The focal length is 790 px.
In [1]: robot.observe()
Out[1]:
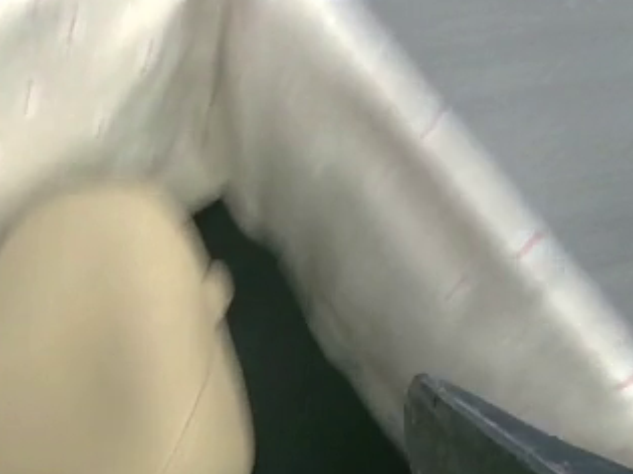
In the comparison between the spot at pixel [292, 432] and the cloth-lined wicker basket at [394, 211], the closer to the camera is the cloth-lined wicker basket at [394, 211].
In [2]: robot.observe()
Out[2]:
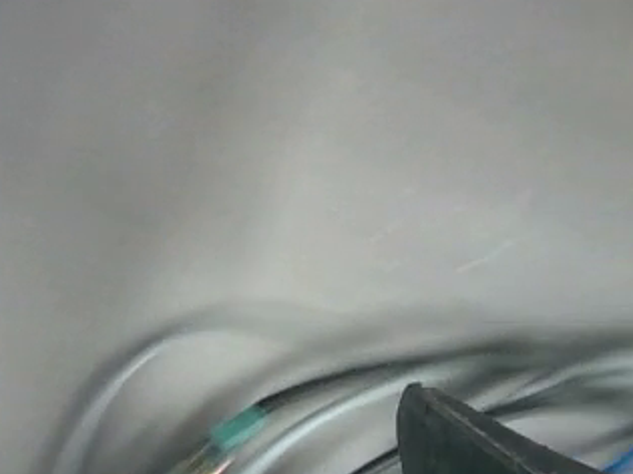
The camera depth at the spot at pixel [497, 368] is 36.0 centimetres.
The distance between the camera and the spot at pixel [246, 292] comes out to 33.7 centimetres.
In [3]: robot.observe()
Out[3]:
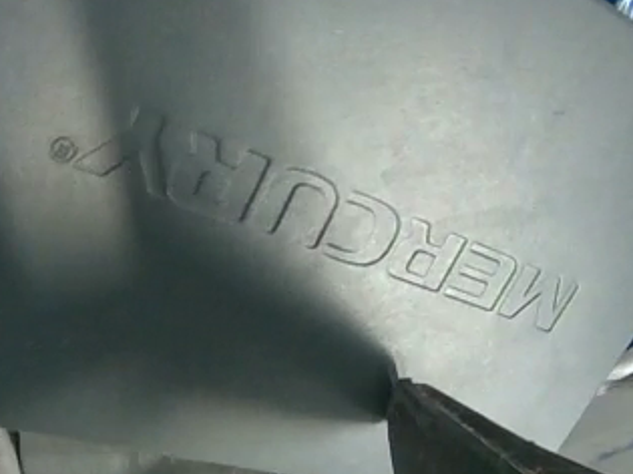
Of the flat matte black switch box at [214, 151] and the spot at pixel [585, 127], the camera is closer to the flat matte black switch box at [214, 151].
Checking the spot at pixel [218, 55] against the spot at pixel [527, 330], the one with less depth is the spot at pixel [218, 55].
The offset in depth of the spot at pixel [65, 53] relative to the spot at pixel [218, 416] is -3.4 centimetres.
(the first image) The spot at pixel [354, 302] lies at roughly 33.8 centimetres from the camera.
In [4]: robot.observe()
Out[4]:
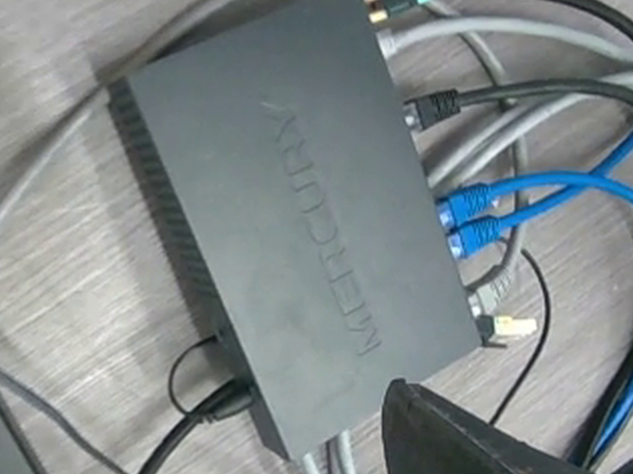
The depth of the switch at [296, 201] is 30.2 centimetres.
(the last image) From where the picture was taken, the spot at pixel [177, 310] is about 32.6 centimetres away.
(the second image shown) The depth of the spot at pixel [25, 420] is 32.7 centimetres.
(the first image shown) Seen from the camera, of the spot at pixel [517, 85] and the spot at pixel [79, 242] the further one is the spot at pixel [517, 85].
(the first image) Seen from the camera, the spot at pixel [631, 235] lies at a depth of 48.1 centimetres.
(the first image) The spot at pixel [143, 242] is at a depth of 28.8 centimetres.
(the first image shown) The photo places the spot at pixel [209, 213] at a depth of 40.8 centimetres.
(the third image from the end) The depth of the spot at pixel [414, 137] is 34.1 centimetres.
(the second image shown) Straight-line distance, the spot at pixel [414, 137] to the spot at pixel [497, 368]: 10.8 centimetres.
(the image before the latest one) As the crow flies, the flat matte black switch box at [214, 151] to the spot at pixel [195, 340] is 3.1 centimetres.
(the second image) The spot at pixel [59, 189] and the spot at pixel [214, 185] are 6.4 centimetres apart.
